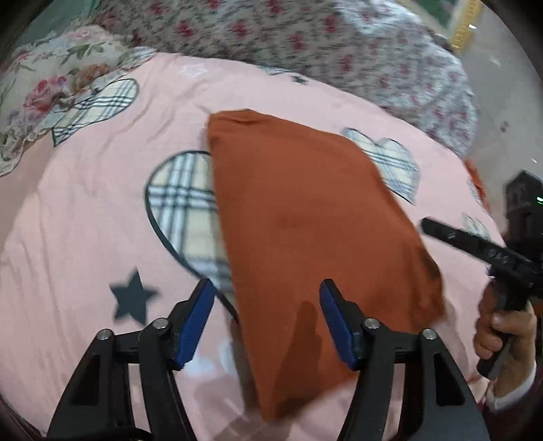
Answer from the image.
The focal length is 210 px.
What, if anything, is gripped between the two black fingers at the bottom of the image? Nothing
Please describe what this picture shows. A rust-orange piece of fabric lies on a pale pink cloth patterned with hearts and a star, with black gripper fingers at the bottom and a hand beside a black device at the right.
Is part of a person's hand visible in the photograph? Yes, part of a hand is visible at the right edge.
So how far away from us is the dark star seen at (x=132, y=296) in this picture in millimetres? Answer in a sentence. The camera sees the dark star seen at (x=132, y=296) at a depth of 152 mm.
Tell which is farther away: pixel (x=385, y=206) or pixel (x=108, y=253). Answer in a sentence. Out of pixel (x=385, y=206) and pixel (x=108, y=253), the one further from the camera is pixel (x=385, y=206).
